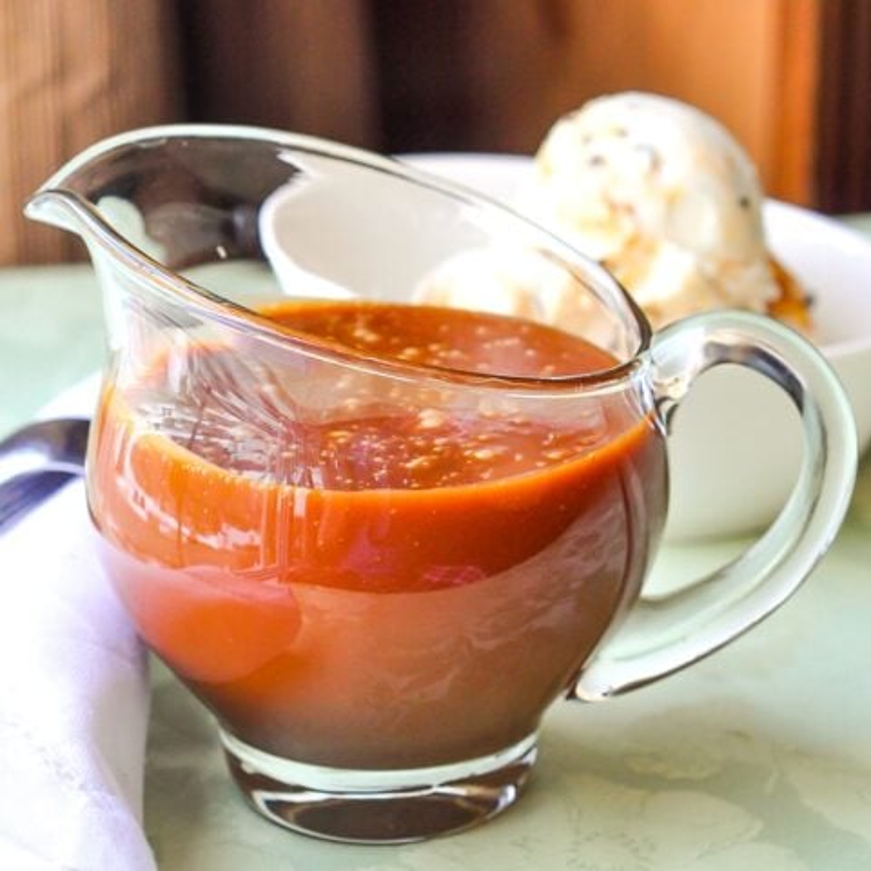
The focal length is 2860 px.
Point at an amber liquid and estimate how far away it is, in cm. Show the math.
Pixel: (378, 543)
Opposite edges: (106, 548), (655, 532)
Apparent size = sqrt((655 - 106)^2 + (548 - 532)^2) = 549 px
Physical size: about 8.1 cm
Distance = focal length * physical size / apparent size = 2860 * 8.1 / 549 = 42.2 cm
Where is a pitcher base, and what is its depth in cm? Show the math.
Pixel: (378, 795)
Opposite edges: (240, 788), (519, 792)
Apparent size = sqrt((519 - 240)^2 + (792 - 788)^2) = 279 px
Physical size: about 4.3 cm
Distance = focal length * physical size / apparent size = 2860 * 4.3 / 279 = 44.1 cm
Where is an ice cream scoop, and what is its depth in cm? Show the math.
Pixel: (659, 205)
Opposite edges: (554, 126), (801, 318)
Apparent size = sqrt((801 - 554)^2 + (318 - 126)^2) = 313 px
Physical size: about 6.3 cm
Distance = focal length * physical size / apparent size = 2860 * 6.3 / 313 = 57.6 cm
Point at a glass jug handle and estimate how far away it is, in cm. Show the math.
Pixel: (779, 545)
Opposite edges: (648, 683), (797, 334)
Apparent size = sqrt((797 - 648)^2 + (683 - 334)^2) = 379 px
Physical size: about 6.0 cm
Distance = focal length * physical size / apparent size = 2860 * 6.0 / 379 = 45.3 cm
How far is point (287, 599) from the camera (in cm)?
41.6
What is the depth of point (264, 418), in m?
0.418
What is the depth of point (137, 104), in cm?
76.5
